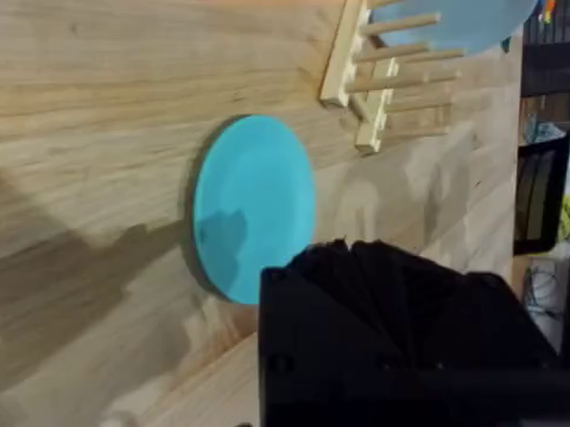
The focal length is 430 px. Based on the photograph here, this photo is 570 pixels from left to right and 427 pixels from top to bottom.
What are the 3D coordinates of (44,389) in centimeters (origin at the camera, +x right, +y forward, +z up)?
(-9.7, 16.7, -7.2)

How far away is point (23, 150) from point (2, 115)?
1.4 cm

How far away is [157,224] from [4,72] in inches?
3.58

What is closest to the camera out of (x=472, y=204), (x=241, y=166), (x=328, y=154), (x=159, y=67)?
(x=159, y=67)

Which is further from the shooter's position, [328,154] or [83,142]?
[328,154]

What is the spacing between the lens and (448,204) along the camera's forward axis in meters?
0.605

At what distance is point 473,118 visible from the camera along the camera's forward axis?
673 mm

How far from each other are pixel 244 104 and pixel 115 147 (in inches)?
3.64

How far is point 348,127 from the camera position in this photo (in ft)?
1.189

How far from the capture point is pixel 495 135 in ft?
2.652

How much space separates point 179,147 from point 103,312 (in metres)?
0.089

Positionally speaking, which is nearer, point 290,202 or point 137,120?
point 137,120

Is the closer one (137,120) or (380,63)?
(137,120)

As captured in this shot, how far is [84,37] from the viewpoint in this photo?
17.4cm

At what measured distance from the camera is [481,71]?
692 mm

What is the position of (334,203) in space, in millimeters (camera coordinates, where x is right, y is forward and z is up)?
(39, 353, 8)

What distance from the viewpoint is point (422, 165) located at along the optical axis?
512mm

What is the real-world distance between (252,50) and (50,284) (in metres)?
0.174

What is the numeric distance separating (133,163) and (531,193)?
1.400 m

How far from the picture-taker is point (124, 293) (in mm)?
196

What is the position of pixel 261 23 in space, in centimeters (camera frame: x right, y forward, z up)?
(-1.4, 26.6, 11.7)

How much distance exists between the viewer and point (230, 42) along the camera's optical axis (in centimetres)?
24.5

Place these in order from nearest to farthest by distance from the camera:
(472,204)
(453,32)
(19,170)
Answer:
1. (19,170)
2. (453,32)
3. (472,204)
